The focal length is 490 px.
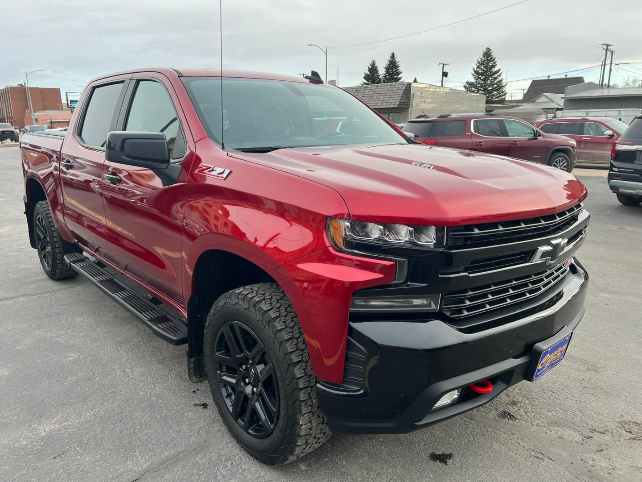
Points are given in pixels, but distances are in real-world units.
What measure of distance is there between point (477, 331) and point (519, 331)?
9.4 inches

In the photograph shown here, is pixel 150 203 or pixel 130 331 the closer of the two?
pixel 150 203

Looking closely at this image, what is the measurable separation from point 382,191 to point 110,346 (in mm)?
2603

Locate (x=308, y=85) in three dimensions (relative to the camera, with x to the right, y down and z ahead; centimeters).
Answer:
(-9, -113, 358)

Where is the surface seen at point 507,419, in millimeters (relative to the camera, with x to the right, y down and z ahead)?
(1008, 967, 2680)

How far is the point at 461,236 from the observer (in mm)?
1836

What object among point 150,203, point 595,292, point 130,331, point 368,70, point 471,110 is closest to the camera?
point 150,203

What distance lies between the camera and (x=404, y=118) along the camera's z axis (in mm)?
32781

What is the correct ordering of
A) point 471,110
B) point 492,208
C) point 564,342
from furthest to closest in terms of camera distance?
point 471,110 > point 564,342 > point 492,208

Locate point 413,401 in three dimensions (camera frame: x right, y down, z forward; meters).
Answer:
(0.34, 0.60, 1.85)

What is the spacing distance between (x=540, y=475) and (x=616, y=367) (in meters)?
1.39

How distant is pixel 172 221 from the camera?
2629mm

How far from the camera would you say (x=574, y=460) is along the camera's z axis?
7.69 feet

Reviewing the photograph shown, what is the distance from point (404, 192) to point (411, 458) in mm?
1324

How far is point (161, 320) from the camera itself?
9.72ft

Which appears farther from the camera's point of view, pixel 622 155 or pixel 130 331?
pixel 622 155

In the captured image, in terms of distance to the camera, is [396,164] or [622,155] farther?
[622,155]

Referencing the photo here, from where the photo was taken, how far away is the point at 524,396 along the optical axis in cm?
290

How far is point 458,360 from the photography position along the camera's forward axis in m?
1.84

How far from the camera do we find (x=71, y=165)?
3.90m

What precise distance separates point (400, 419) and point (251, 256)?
88cm

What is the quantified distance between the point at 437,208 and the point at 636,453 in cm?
169

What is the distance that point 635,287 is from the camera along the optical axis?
476cm
